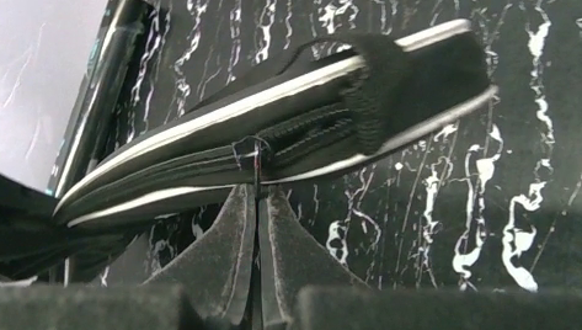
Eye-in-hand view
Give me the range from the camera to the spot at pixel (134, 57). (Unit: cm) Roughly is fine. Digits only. 87
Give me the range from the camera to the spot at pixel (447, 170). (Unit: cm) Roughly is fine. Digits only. 46
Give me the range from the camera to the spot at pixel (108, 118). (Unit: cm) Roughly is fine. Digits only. 86
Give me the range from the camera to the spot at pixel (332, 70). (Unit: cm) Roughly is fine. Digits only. 15
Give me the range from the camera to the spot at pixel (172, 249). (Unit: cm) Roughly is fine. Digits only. 69
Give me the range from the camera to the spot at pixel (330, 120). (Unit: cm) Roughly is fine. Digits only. 16
